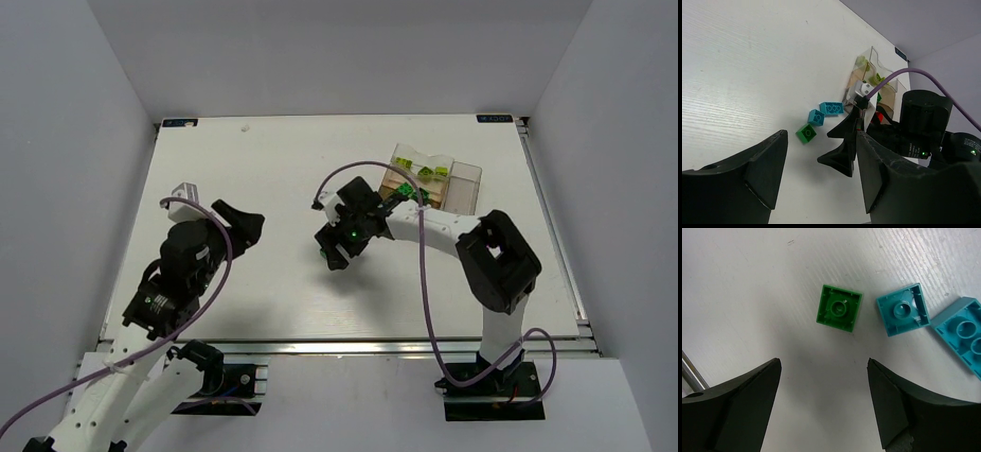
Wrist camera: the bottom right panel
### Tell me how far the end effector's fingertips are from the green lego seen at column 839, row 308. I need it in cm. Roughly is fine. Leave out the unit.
5

